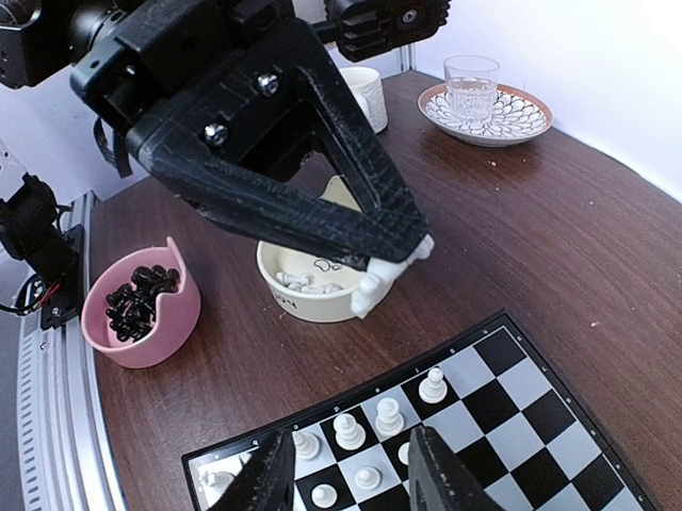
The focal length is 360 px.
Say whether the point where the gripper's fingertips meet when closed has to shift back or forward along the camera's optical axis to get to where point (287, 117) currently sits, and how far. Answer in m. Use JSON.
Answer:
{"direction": "forward", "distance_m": 0.029}

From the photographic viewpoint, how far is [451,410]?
0.738 feet

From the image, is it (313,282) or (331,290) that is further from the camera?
(313,282)

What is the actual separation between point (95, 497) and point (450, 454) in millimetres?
312

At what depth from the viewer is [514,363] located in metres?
0.240

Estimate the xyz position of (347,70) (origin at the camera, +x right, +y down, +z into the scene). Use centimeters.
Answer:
(0.2, -28.1, 51.2)

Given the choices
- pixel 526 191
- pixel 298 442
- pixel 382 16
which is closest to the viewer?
pixel 382 16

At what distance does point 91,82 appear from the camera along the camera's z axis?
0.071 m

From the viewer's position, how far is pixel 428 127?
1.718ft

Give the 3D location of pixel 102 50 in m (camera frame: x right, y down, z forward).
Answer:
(-0.066, -0.055, 0.072)

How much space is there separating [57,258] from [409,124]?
54.6 cm

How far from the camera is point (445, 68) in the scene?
464 millimetres

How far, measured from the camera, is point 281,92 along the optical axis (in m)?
0.099

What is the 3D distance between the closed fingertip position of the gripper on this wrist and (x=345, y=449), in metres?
0.145

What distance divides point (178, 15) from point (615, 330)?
362 mm

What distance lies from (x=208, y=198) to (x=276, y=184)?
0.019 meters

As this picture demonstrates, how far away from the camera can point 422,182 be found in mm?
427

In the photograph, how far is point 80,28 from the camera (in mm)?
110

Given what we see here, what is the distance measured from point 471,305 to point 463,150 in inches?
10.06

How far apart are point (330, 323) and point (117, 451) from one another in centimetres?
22.6

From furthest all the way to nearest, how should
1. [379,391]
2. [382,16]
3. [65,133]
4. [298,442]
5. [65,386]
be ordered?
[65,133]
[65,386]
[379,391]
[298,442]
[382,16]

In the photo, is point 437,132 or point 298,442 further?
point 437,132

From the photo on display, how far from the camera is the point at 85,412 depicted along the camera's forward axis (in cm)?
26.0

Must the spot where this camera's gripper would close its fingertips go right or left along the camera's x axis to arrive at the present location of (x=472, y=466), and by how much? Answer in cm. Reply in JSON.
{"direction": "right", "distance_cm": 7.9}

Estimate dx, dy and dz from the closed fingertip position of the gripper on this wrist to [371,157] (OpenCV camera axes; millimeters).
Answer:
(5, -80, 3)

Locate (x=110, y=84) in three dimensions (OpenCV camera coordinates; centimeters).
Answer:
(-6.4, -4.5, 7.6)

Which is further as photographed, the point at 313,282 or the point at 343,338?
the point at 313,282
